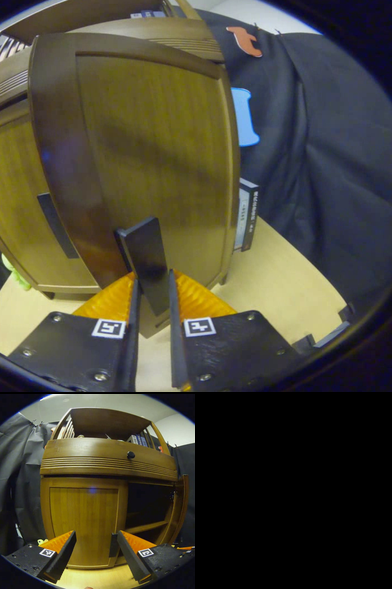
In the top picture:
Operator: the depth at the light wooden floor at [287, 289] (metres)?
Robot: 0.397 metres or so.
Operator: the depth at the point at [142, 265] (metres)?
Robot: 0.107 metres or so.
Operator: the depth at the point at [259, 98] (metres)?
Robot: 0.631 metres or so.
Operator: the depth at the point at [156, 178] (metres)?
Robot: 0.129 metres or so.
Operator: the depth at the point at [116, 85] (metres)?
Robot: 0.087 metres or so.
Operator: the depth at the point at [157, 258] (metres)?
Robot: 0.117 metres or so.
